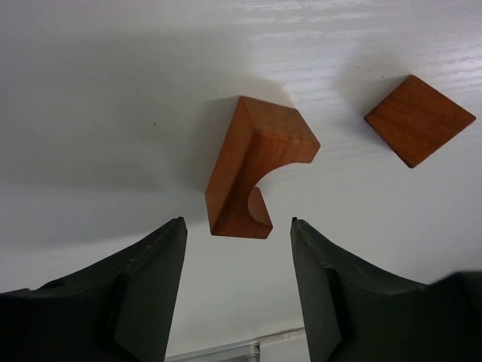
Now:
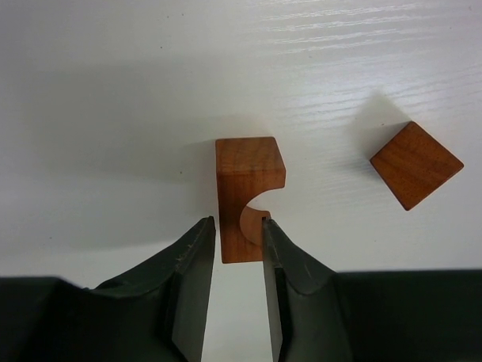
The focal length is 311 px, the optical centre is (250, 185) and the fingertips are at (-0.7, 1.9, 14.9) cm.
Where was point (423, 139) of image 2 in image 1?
[427, 93]
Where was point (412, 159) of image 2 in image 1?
[415, 114]
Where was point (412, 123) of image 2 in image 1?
[413, 76]
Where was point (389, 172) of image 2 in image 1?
[388, 128]
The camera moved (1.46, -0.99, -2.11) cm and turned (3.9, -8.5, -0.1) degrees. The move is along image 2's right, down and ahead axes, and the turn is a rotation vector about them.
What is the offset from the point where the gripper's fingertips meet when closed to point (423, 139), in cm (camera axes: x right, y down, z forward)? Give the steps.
Match in image 1: (427, 93)
Lens distortion: small
Without the rotation = (427, 93) rotated by (-3.9, 8.5, 0.1) degrees = (490, 108)
Shift in x = 490 − 423 = 67 px
Pixels from centre = 490 − 250 = 240 px
Depth = (focal length × move right − pixels from centre × move ahead) ÷ shift = (311 × 1.46 − 240 × (-2.11)) ÷ 67 = (454.06 − (-506.4)) ÷ 67 = 960.46 ÷ 67 = 14.3 cm
Right of the camera = (x − centre x) × depth ÷ focal length = (423 − 250) × 14.3 ÷ 311 = 8.0 cm
Down from the camera = (y − centre y) × depth ÷ focal length = (139 − 185) × 14.3 ÷ 311 = -2.1 cm
Offset = (right, down, depth) − fingertips = (8.0, -2.1, 14.3) − (-0.7, 1.9, 14.9) = (8.7, -4.0, -0.6) cm
Between the fingers? no
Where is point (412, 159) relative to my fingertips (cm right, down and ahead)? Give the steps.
Match in image 1: (415, 114)
Lens distortion: small
Without the rotation = (415, 114) rotated by (-3.9, 8.5, 0.1) degrees = (477, 131)
Shift in x = 477 − 412 = 65 px
Pixels from centre = 477 − 250 = 227 px
Depth = (focal length × move right − pixels from centre × move ahead) ÷ shift = (311 × 1.46 − 227 × (-2.11)) ÷ 65 = (454.06 − (-478.97)) ÷ 65 = 933.03 ÷ 65 = 14.4 cm
Right of the camera = (x − centre x) × depth ÷ focal length = (412 − 250) × 14.4 ÷ 311 = 7.5 cm
Down from the camera = (y − centre y) × depth ÷ focal length = (159 − 185) × 14.4 ÷ 311 = -1.2 cm
Offset = (right, down, depth) − fingertips = (7.5, -1.2, 14.4) − (-0.7, 1.9, 14.9) = (8.2, -3.1, -0.5) cm
Between the fingers? no
